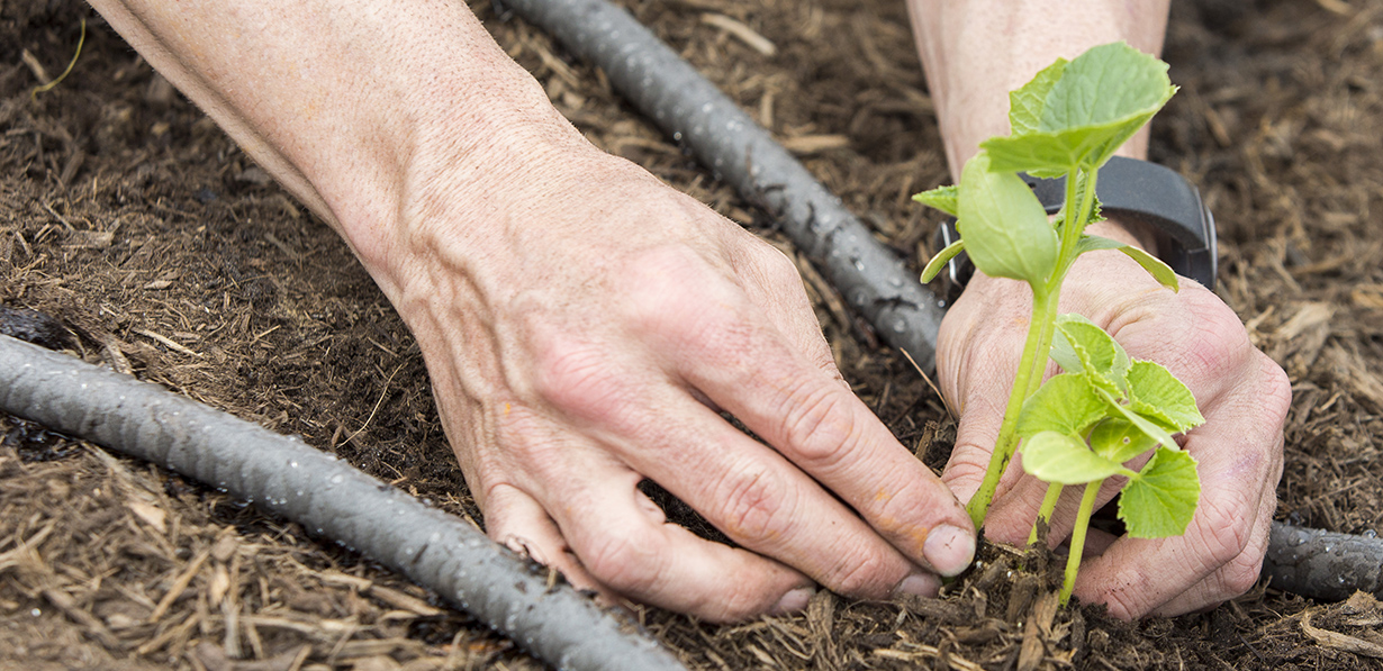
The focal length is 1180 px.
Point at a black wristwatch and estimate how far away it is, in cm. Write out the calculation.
Location: (1128, 203)
Opposite edges: (937, 232), (1210, 215)
Span in pixels = √((1210 − 937)² + (232 − 215)²) = 274 px
Physical span ≈ 7.3 cm
Depth = focal length × physical span ÷ span in pixels = 1180 × 7.3 ÷ 274 = 31.4 cm
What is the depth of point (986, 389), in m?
0.277
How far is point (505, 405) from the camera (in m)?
0.248
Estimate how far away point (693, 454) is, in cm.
23.4
